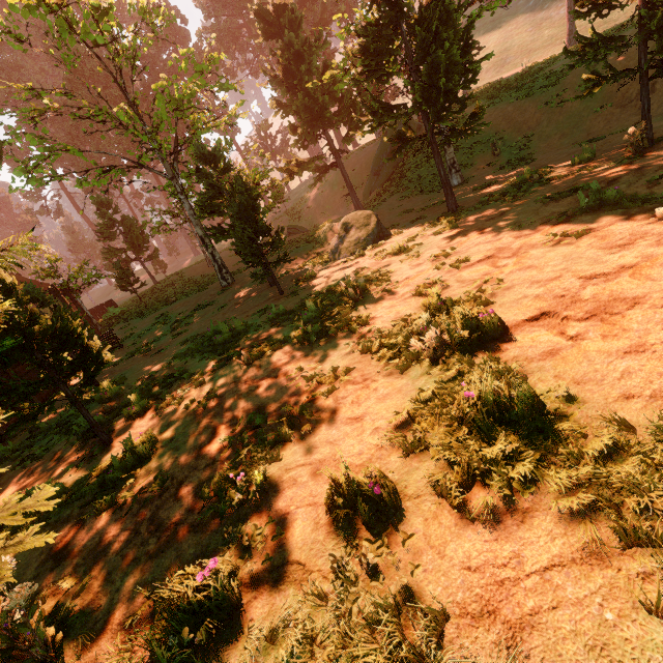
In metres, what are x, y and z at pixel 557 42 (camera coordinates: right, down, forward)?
(21.30, -27.14, 31.19)

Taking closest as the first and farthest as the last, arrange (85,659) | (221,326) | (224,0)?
1. (85,659)
2. (221,326)
3. (224,0)

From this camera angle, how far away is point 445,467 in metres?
3.04

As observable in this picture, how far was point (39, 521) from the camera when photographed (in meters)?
4.94

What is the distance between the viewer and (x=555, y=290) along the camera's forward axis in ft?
15.9

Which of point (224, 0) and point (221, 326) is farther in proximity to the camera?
point (224, 0)

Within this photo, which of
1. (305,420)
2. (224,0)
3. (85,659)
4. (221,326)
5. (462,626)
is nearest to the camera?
(462,626)

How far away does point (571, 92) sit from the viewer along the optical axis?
54.1ft

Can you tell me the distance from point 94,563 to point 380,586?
138 inches

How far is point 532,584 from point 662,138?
13.1 m

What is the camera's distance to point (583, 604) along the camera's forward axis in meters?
1.86

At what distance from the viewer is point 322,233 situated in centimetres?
1822

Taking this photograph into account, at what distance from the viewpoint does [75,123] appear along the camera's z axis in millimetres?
40281

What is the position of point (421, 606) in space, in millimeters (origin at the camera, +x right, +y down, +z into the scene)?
(565, 1736, 2092)

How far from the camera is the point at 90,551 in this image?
158 inches

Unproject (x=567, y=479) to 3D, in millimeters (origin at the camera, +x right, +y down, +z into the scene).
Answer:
(1741, 1091, 2449)

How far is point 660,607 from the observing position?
1687 millimetres

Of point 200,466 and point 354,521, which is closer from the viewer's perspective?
point 354,521

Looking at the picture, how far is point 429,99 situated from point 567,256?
302 inches

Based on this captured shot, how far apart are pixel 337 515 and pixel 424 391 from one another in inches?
71.2

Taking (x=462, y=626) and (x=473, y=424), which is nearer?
(x=462, y=626)

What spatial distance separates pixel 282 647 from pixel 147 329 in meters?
17.7

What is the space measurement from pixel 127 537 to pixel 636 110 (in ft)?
70.5
